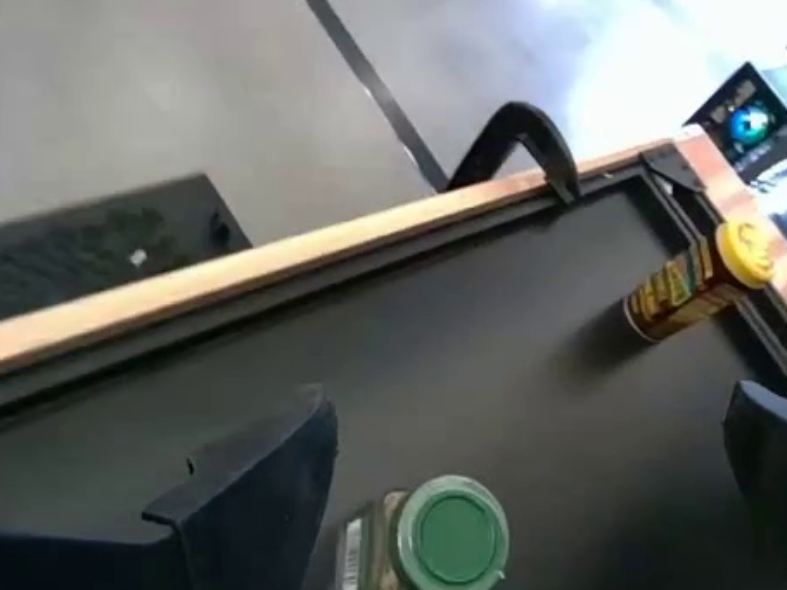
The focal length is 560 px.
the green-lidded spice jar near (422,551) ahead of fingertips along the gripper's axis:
0.060 m
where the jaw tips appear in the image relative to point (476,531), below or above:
Above
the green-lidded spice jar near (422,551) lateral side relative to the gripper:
Left
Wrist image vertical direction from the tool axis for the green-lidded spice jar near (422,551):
Down
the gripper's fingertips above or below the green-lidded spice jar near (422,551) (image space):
Above
